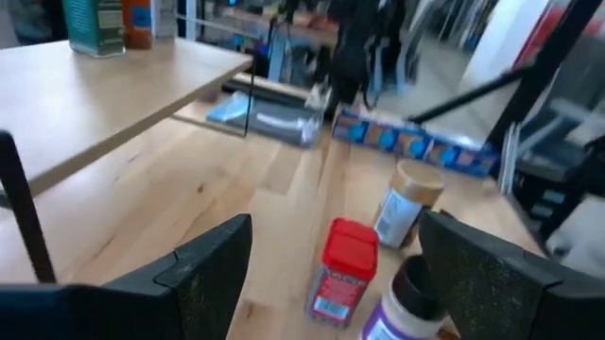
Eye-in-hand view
Query: An arrow in the image starts at the black lid at 414,291 and ends at the green-lidded jar at 93,15. Ignoring vertical movement, which way does it point, right or left?
Options: right | left
Result: left
Query: A robot must reject the incorrect claim about distance to the camera. Which does it reject: the black lid at 414,291 is nearer or the green-lidded jar at 93,15 is nearer?
Options: the black lid is nearer | the green-lidded jar is nearer
Result: the green-lidded jar is nearer
Query: A tight bounding box around the black lid at 414,291 must grow to also include the green-lidded jar at 93,15. Which side edge has to be pushed outward, the right or left one?
Options: right | left
Result: left
